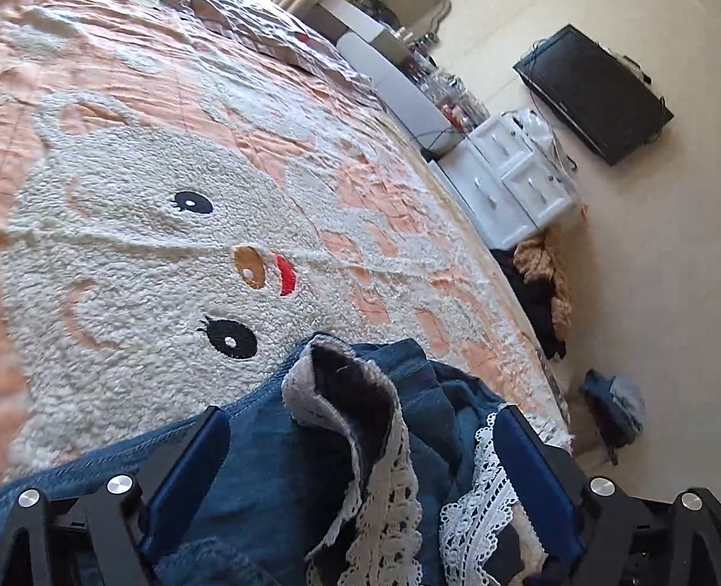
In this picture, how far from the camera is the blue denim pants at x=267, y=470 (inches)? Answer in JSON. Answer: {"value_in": 5.5}
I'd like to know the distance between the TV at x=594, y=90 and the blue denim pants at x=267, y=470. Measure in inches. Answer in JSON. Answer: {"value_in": 81.0}
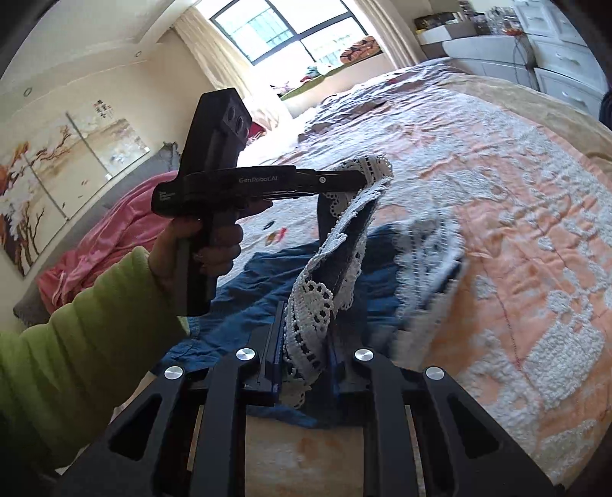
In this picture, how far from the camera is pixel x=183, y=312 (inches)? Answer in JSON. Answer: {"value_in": 7.2}
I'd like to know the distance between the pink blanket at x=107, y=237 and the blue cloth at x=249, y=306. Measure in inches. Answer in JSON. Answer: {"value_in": 33.5}
